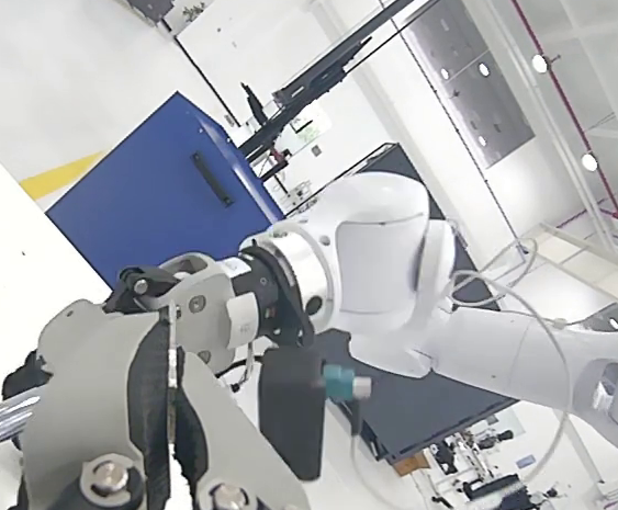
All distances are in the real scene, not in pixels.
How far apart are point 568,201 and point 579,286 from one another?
43.88 inches

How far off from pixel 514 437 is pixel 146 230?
20.382 ft

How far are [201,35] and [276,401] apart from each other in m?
7.27

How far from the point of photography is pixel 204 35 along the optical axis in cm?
686.5

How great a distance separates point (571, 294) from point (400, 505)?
3.67 meters

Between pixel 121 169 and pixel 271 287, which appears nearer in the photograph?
pixel 271 287

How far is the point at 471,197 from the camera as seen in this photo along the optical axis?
735.6 centimetres

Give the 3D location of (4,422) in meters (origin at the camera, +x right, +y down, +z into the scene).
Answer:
(-0.154, 0.084, 0.236)

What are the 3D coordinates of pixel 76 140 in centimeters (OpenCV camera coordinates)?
(-132.3, -68.4, 298.1)

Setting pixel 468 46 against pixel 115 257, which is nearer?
pixel 115 257

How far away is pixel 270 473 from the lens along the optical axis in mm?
93

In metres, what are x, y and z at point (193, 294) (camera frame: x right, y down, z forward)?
(-0.064, 0.021, 0.295)

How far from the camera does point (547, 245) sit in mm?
7542

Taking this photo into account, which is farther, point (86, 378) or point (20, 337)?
point (20, 337)

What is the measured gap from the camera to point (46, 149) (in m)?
2.54

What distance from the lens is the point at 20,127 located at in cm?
241.6

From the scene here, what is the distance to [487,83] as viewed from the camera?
7.07m

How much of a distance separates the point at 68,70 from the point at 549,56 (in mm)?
5243

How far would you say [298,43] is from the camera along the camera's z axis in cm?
702.5

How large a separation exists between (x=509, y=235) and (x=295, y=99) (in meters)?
5.60

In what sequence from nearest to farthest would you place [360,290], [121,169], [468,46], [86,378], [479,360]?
[86,378] < [360,290] < [479,360] < [121,169] < [468,46]

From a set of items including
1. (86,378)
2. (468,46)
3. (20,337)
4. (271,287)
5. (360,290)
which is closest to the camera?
(86,378)

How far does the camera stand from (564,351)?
1.934 feet
